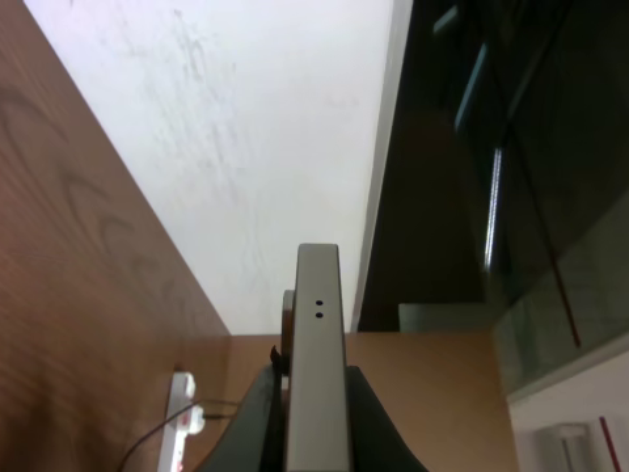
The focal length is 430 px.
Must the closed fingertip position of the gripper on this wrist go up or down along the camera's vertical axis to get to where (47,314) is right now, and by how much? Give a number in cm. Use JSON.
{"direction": "down", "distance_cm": 4.6}

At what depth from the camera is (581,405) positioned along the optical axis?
2.33 meters

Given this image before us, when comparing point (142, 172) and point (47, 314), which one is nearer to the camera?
point (47, 314)

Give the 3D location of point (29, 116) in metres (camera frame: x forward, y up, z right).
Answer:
(0.411, 0.115, -0.273)

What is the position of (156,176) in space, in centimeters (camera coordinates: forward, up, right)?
(63.7, 8.9, -23.4)

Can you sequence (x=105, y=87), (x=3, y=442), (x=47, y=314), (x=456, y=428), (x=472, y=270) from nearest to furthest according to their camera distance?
(x=3, y=442), (x=47, y=314), (x=105, y=87), (x=456, y=428), (x=472, y=270)

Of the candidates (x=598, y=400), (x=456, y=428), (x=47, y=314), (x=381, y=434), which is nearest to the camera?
(x=381, y=434)

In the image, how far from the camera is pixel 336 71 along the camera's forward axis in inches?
18.70

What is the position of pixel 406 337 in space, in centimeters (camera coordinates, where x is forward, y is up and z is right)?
(120.9, -29.0, 26.4)

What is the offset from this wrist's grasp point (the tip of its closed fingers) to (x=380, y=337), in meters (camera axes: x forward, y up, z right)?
(1.120, -0.257, 0.188)

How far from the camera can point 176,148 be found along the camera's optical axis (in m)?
0.58

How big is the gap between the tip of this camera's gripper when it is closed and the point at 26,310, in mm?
420

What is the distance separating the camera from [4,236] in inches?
15.00

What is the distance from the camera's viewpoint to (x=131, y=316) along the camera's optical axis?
632 mm

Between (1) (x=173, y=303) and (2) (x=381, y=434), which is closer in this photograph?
(2) (x=381, y=434)

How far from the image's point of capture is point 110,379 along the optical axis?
22.47 inches

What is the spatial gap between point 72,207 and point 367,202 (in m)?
0.42

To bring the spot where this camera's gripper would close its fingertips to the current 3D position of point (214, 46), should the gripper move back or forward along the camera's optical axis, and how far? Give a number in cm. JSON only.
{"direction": "forward", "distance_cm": 35.4}

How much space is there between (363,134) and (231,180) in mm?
215

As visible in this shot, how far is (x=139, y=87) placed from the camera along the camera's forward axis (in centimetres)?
49.5

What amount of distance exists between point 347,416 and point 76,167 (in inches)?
20.35

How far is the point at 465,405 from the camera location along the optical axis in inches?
43.34

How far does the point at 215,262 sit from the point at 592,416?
2.47m

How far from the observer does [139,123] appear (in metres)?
0.54

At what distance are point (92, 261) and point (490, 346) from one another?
3.426ft

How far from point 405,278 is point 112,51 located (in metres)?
0.96

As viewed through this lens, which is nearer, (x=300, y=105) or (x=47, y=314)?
(x=47, y=314)
